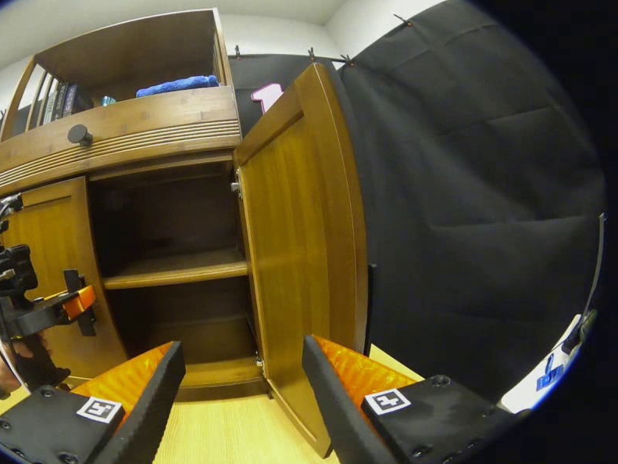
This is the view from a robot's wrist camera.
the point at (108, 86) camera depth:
56.4 centimeters
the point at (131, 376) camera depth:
7.4 centimeters
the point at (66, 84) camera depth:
38.2 centimeters
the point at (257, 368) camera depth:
54.9 centimeters
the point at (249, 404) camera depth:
50.0 centimeters
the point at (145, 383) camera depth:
7.3 centimeters
